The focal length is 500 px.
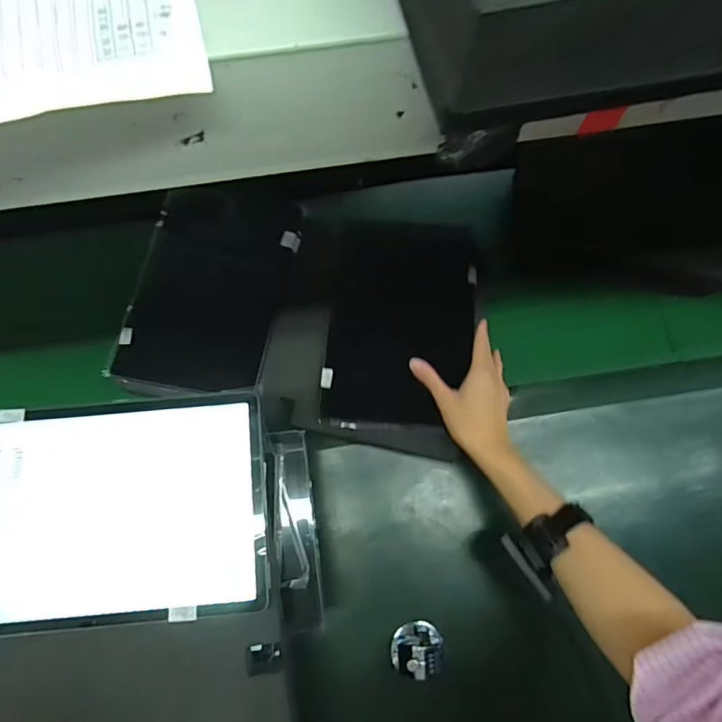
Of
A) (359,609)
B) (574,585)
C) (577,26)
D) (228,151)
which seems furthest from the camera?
(359,609)

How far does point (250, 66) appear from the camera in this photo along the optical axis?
0.15 meters

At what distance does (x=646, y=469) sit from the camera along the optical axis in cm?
59.8

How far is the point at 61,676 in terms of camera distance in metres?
0.38

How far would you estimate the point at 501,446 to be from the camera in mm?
495

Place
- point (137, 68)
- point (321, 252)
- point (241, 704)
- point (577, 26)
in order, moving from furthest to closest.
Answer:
point (321, 252) > point (241, 704) > point (137, 68) > point (577, 26)

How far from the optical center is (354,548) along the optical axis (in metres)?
0.57

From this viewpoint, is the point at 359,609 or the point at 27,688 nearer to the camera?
the point at 27,688

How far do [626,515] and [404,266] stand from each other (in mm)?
388

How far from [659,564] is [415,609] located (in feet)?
0.96

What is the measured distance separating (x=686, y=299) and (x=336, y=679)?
1.936 feet

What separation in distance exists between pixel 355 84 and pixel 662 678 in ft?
1.19

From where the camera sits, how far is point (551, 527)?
43.6cm

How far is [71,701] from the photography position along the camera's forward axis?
370 mm

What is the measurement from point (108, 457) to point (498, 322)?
0.49 meters

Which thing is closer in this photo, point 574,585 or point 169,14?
point 169,14

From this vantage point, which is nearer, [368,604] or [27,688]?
[27,688]

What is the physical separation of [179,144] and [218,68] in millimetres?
31

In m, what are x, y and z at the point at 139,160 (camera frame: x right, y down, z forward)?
(-0.073, -0.066, 0.168)

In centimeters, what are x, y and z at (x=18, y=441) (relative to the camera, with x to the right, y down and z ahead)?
(-27.3, 6.4, 39.8)

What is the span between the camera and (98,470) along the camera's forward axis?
426 mm

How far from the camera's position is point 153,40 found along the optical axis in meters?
0.14

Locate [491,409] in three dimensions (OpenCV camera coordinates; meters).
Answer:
(0.133, 0.049, 0.512)
